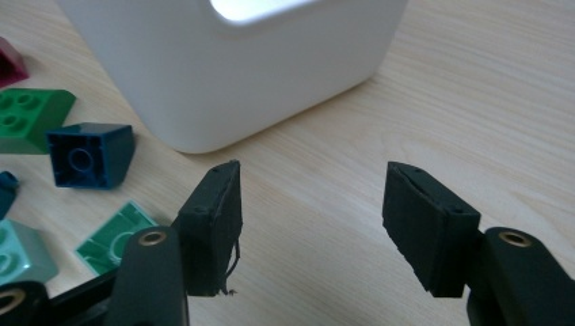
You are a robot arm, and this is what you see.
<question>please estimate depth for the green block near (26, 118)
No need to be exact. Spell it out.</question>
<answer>seventeen centimetres</answer>
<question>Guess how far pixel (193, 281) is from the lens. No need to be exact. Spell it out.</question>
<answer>seven centimetres</answer>
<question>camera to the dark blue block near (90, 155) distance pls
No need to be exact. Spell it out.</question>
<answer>sixteen centimetres</answer>
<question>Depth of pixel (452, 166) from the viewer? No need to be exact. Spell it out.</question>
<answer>eighteen centimetres</answer>
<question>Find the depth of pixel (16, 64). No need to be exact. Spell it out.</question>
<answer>twenty-one centimetres</answer>
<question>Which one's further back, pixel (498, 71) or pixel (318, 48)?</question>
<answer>pixel (498, 71)</answer>
